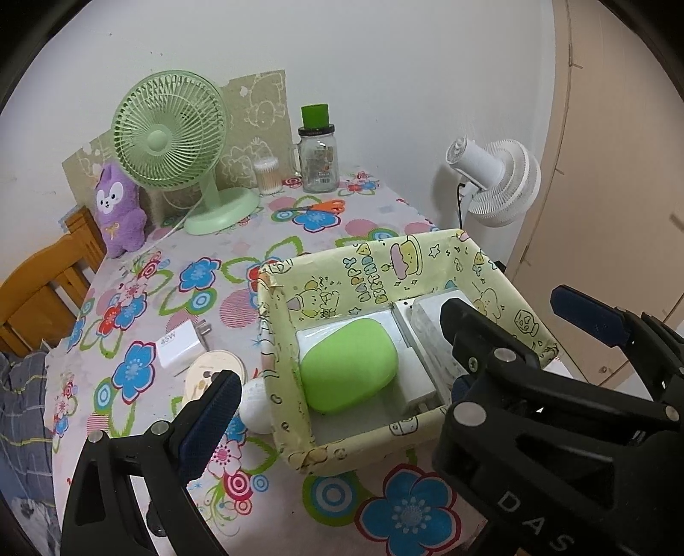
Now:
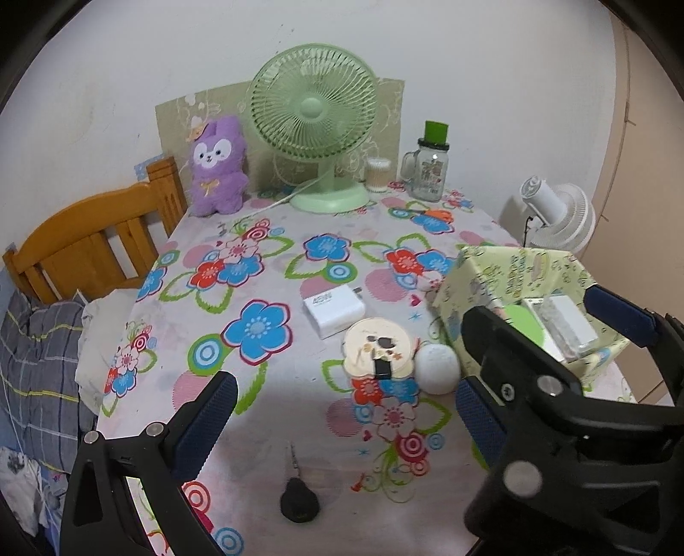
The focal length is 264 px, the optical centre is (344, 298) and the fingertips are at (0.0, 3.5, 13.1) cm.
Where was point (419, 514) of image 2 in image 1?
[245, 550]
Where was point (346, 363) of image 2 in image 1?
[183, 401]
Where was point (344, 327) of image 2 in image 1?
[190, 363]
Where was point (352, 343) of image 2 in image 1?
[190, 380]
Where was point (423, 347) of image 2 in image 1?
[249, 382]
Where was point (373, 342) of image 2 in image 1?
[207, 378]
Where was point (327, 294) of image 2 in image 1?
[172, 333]
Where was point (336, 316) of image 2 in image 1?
[177, 355]
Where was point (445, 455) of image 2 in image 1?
[269, 498]
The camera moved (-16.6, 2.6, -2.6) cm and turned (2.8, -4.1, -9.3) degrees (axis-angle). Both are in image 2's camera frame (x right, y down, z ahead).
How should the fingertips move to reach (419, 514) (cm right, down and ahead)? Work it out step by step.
In image 1: (245, 550)
Lens distortion: too large to triangulate
Depth by eye ≈ 15.3 cm
Right of the camera ≈ 6.0 cm
Down from the camera ≈ 17.4 cm
From the fingertips = (right, down, depth) - fingertips = (6.0, 17.4, 15.3) - (0.0, 3.5, 13.1) = (6.0, 13.9, 2.2) cm
Would closing now pinch that exact spot? no
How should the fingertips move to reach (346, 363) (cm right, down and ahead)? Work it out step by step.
In image 1: (183, 401)
Lens distortion: too large to triangulate
Depth by eye ≈ 25.2 cm
Right of the camera = (x - centre x) × depth / focal length = (346 - 344) × 25.2 / 264 = 0.2 cm
Down from the camera = (y - centre y) × depth / focal length = (363 - 298) × 25.2 / 264 = 6.2 cm
From the fingertips = (right, down, depth) - fingertips = (0.2, 6.2, 25.2) - (0.0, 3.5, 13.1) = (0.2, 2.7, 12.1) cm
Would closing now pinch that exact spot? no
